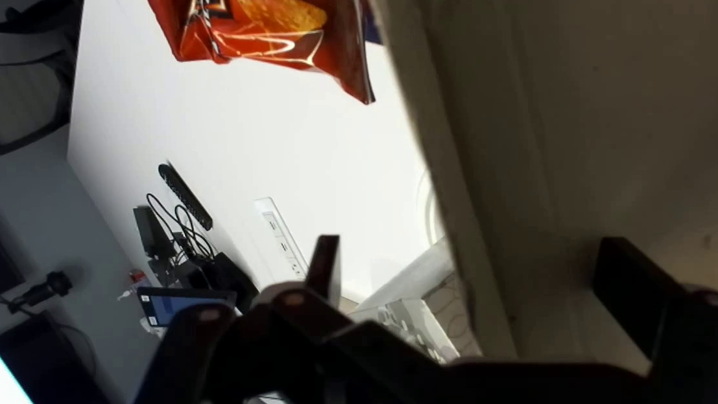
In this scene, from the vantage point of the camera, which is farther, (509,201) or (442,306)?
(442,306)

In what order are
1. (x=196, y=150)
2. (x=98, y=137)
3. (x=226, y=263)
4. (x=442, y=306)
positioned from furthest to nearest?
1. (x=98, y=137)
2. (x=226, y=263)
3. (x=196, y=150)
4. (x=442, y=306)

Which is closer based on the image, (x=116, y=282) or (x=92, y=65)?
(x=92, y=65)

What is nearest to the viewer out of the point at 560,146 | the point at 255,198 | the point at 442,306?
the point at 560,146

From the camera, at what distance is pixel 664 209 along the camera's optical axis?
0.506 ft

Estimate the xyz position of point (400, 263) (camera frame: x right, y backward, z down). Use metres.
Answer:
(0.045, -0.518, 0.067)

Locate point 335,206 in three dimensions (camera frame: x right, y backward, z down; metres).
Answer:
(-0.028, -0.567, 0.005)

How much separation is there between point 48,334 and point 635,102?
3518mm

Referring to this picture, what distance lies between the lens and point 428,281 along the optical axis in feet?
0.860

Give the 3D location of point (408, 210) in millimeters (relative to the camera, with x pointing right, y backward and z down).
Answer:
(48, -454, 8)

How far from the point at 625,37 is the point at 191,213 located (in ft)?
3.541

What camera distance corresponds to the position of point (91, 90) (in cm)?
138.3

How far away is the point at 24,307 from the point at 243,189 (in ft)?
9.125

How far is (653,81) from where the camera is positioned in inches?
5.48

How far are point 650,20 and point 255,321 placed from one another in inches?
5.35

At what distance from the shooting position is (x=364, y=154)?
1.533ft

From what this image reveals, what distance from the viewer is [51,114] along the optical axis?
253.0 centimetres

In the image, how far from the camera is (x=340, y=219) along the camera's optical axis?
1.888ft

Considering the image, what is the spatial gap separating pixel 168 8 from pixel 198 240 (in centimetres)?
103.5

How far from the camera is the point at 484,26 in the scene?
124 mm

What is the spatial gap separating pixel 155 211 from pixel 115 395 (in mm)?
2137

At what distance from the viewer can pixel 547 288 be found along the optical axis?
0.153 m
